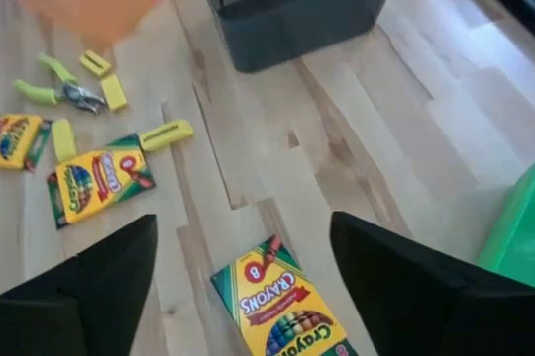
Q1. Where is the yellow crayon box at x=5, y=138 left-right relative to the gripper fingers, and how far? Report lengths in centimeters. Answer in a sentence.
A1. The arm's lateral step to align the jaws with the yellow crayon box at x=5, y=138 is 27.2cm left.

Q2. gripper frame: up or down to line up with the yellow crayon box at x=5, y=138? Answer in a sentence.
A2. For pointing at the yellow crayon box at x=5, y=138, the required vertical shift in the gripper's frame is down.

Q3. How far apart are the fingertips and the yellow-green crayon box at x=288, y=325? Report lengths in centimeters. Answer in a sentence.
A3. Distance from the claw tips to the yellow-green crayon box at x=288, y=325 is estimated at 18.6cm.

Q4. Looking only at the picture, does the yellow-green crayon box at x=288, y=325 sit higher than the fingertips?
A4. No.

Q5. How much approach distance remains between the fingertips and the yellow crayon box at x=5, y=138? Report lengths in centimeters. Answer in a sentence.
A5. The forward offset of the yellow crayon box at x=5, y=138 from the gripper's fingertips along the gripper's axis is 28.3cm.

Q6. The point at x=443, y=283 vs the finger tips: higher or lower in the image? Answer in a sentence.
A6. The point at x=443, y=283 is lower in the image.

